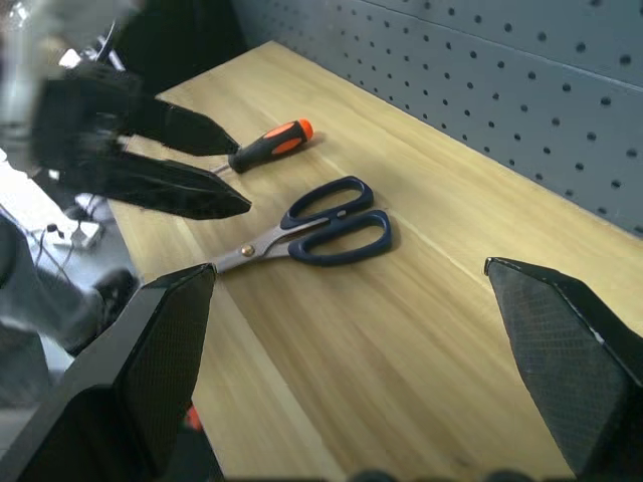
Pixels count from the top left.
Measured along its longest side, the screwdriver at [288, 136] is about 87 millimeters.
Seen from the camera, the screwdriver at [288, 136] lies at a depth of 373 millimeters.
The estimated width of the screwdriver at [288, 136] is 24 millimeters.
